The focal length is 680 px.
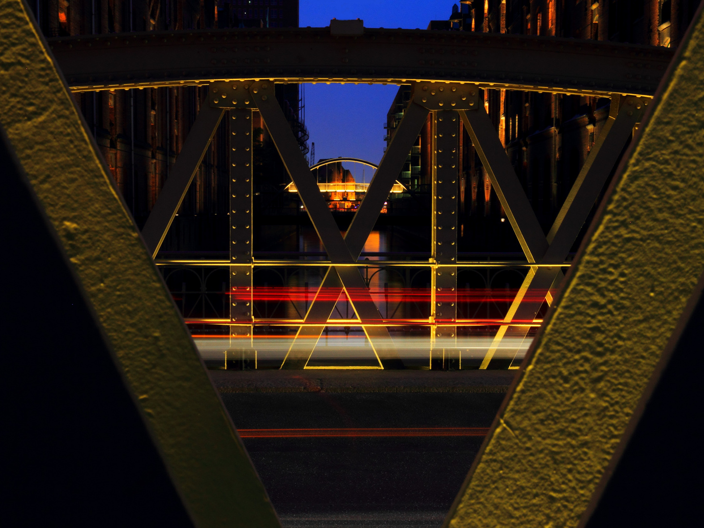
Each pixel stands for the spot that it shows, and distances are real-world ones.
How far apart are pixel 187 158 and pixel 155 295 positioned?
7086mm

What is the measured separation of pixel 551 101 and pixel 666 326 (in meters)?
37.7

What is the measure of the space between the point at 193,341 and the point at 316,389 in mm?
7090

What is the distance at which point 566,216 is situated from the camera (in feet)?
27.3

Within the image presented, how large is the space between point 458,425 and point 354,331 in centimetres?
701

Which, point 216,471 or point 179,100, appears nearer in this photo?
point 216,471

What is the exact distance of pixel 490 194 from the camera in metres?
51.2

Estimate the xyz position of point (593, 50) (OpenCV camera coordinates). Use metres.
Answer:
(2.70, -2.39, 7.69)

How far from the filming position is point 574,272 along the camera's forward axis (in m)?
0.99

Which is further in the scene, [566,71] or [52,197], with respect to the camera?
[566,71]

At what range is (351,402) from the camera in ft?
24.6

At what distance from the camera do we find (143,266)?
100 cm

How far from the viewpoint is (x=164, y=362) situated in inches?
39.3

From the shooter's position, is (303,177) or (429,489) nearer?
(429,489)

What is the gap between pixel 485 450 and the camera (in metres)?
1.01

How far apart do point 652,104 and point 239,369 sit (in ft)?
26.5

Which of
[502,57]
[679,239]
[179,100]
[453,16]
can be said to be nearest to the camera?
[679,239]

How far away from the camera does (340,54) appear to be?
760 cm

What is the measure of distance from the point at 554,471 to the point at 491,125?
7155mm

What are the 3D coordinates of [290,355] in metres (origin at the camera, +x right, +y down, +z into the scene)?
(-0.81, 1.21, 8.98)

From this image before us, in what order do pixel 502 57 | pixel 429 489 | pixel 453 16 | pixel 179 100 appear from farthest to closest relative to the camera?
pixel 453 16
pixel 179 100
pixel 502 57
pixel 429 489

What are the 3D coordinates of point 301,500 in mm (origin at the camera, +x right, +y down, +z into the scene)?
(-363, 1699, 4896)

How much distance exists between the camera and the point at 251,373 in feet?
27.7
